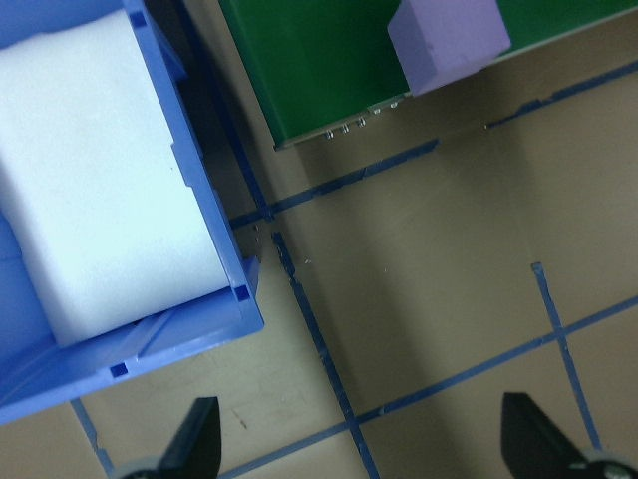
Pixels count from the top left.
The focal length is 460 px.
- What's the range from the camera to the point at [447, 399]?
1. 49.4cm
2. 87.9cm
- 1
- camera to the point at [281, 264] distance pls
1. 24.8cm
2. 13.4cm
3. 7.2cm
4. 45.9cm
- 4
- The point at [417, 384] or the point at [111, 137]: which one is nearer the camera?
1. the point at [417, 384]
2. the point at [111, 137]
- 2
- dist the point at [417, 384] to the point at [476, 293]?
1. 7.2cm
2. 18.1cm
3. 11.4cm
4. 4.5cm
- 3
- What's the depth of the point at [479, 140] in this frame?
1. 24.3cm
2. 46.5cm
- 2
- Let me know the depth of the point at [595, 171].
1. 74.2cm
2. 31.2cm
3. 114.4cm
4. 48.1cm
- 4
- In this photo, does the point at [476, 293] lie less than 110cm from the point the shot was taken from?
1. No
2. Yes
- 2
